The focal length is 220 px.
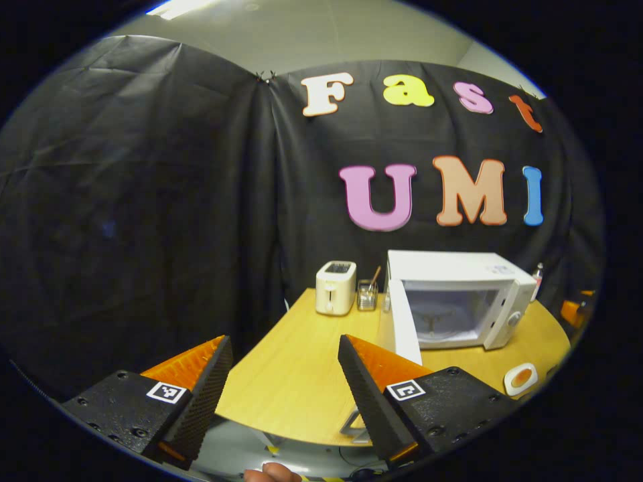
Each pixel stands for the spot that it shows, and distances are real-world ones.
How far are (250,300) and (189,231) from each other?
45.5 cm

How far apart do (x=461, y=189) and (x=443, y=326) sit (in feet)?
1.93

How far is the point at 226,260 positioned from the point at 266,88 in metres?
1.11

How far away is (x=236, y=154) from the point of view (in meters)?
0.73

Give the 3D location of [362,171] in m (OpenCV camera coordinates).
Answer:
(0.179, -0.328, 0.851)

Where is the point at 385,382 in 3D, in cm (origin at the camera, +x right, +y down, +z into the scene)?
(3.6, 7.9, 8.2)

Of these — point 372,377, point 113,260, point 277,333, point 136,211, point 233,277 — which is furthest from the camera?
point 233,277

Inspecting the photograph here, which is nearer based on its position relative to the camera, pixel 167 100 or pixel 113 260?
pixel 113 260

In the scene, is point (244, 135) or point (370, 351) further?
point (244, 135)

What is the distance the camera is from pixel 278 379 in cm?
39.4

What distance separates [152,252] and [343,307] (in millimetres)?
625

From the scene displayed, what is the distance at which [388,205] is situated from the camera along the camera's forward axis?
2.746 feet

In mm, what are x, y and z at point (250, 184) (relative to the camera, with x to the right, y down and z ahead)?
(-292, -276, 845)

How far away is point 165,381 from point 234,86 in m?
1.12

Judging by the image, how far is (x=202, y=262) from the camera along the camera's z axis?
1.933 ft

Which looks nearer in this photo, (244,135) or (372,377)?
(372,377)

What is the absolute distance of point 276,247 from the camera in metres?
0.97

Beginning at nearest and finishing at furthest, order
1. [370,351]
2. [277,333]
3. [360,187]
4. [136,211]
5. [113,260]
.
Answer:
[370,351]
[113,260]
[136,211]
[277,333]
[360,187]

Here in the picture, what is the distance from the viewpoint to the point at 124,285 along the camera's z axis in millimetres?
340

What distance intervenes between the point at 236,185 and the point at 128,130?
46.8 cm

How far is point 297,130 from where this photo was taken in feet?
3.01

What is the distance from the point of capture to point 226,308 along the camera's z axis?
0.67 m

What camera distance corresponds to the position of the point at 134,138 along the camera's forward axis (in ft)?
1.06
